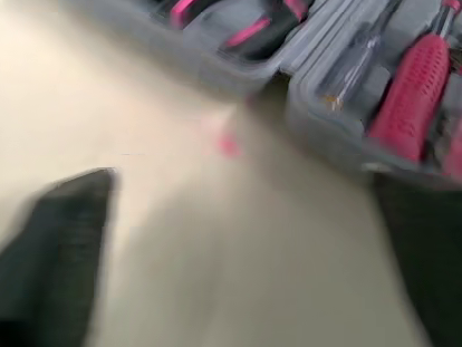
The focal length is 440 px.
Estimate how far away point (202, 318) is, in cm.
12.7
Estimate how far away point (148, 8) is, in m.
0.189
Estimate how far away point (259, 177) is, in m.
0.163
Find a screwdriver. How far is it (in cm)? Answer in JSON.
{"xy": [400, 126], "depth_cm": 17.6}
